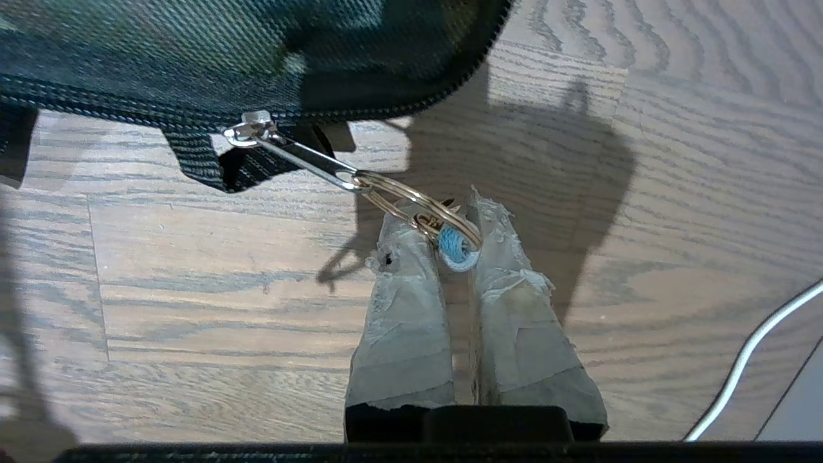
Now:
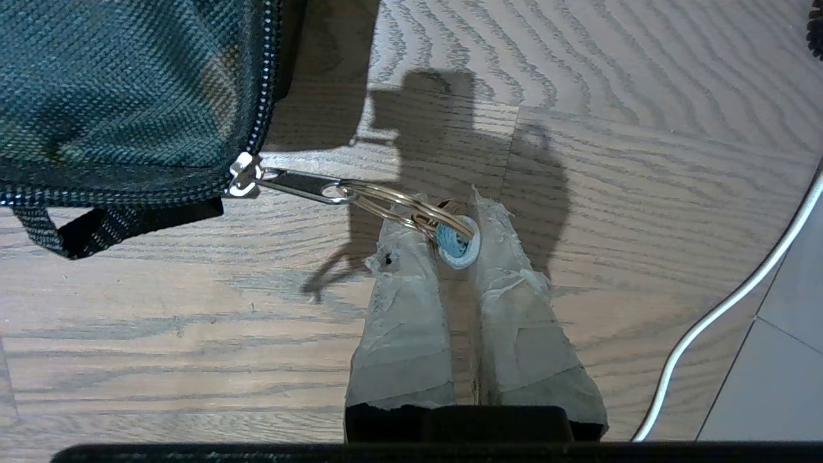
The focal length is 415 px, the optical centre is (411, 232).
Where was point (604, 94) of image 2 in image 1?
[719, 59]
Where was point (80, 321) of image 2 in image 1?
[171, 272]
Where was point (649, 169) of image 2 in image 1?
[754, 142]
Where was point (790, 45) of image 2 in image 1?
out of view
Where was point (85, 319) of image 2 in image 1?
[177, 271]
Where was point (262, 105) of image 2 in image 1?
moved
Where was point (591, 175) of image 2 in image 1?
[694, 145]
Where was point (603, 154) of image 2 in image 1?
[708, 124]
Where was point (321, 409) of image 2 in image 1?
hidden
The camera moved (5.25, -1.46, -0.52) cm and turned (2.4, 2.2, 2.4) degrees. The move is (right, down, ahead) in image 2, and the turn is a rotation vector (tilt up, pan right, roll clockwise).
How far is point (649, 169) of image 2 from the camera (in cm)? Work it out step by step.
Same point in image 1: (754, 142)
Lens distortion: too large to triangulate
Depth ≈ 30.3 cm
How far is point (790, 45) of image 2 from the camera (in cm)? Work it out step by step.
Same point in image 1: out of view, so can't triangulate
Depth ≈ 28.7 cm
